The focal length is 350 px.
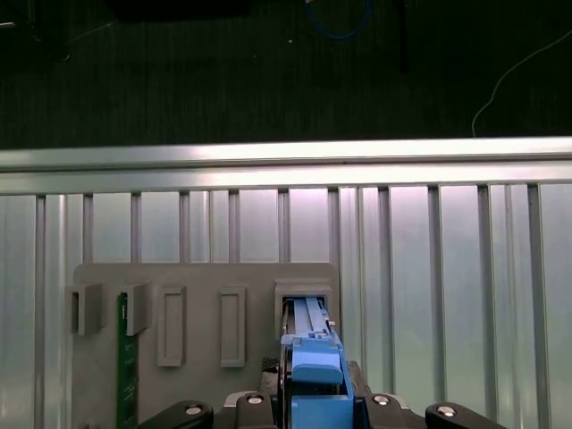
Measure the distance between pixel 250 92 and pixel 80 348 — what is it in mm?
949

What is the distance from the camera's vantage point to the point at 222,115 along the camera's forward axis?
3.548 ft

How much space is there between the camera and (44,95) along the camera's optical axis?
3.602 feet

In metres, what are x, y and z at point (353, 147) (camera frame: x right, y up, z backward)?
(0.053, 0.057, -0.282)

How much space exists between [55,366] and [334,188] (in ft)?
0.867

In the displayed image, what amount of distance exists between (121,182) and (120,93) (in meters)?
0.963

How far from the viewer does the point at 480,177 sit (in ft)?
0.920

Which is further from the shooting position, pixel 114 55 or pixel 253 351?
pixel 114 55

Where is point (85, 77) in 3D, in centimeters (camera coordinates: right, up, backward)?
(-62.9, 44.2, -109.4)

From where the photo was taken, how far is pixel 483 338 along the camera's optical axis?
27.7 centimetres

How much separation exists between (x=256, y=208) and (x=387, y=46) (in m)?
1.029

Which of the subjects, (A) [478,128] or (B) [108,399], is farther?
(A) [478,128]

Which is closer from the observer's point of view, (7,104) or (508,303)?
(508,303)

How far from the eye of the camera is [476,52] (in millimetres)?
1099

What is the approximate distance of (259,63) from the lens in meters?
1.091

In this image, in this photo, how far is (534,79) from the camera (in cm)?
109.2

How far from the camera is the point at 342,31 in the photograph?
1.099 m

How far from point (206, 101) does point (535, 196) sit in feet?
3.215

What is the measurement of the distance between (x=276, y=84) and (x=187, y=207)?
0.901 metres

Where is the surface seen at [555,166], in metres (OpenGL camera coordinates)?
(0.215, 0.042, -0.280)

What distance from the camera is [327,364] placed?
0.116 m
